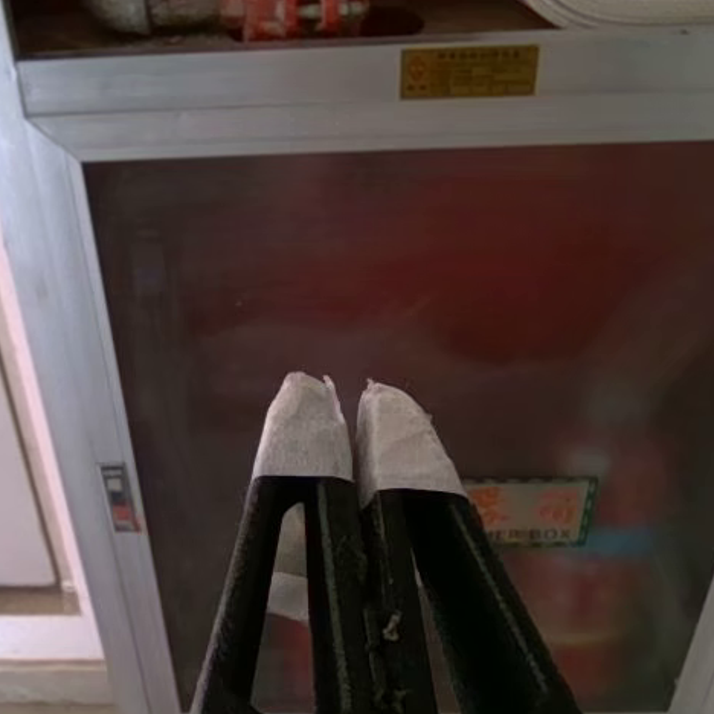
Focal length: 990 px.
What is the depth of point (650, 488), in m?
0.89
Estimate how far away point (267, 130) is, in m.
0.70
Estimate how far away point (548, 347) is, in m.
0.80
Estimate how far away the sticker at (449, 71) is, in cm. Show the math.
True size ≈ 9.0 cm
Edge pixels: (402, 73), (536, 68)
Apparent size = √((536 − 402)² + (73 − 68)²) = 134 px
Depth = focal length × true size ÷ apparent size = 990 × 9.0 ÷ 134 = 66.5 cm
